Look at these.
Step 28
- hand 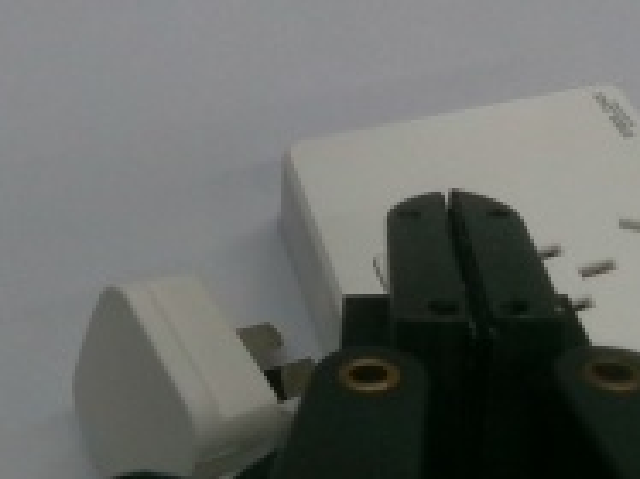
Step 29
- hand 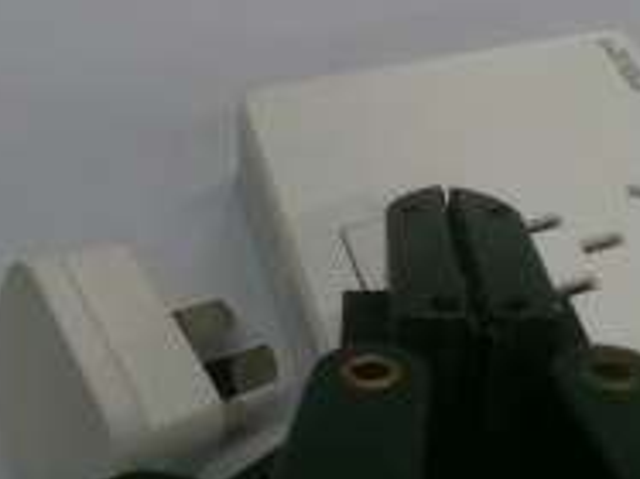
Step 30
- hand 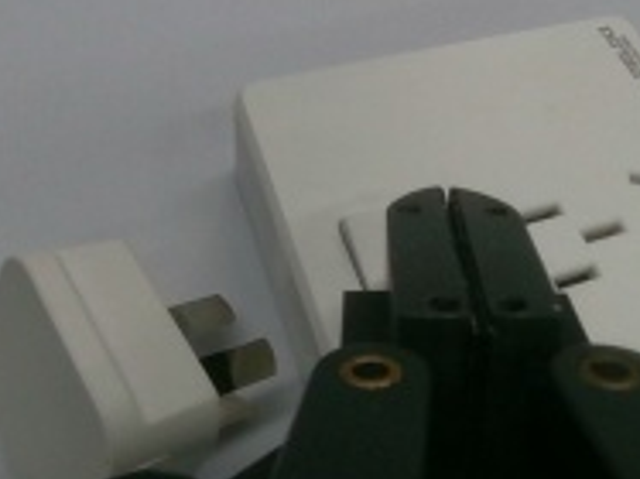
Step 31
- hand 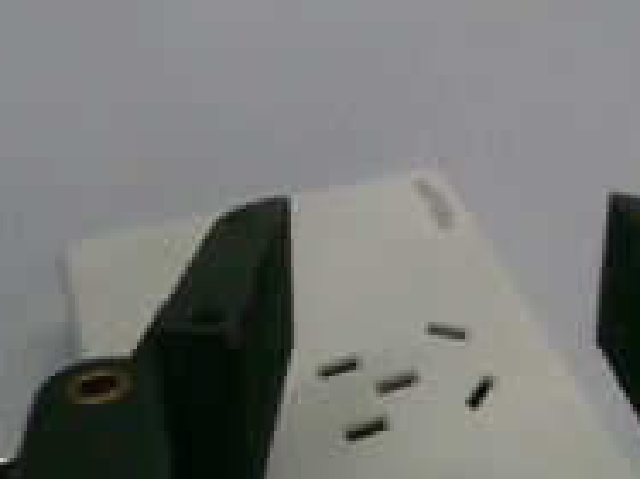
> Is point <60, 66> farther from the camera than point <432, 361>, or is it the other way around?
point <60, 66>
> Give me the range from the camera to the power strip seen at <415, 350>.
approx. 14.1 cm
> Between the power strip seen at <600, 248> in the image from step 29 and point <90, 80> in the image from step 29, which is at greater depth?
point <90, 80> in the image from step 29
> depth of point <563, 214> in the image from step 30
approx. 12.4 cm
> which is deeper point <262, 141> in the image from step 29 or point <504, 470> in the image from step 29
point <262, 141> in the image from step 29
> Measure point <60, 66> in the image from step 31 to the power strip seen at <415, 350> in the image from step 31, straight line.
approx. 13.8 cm
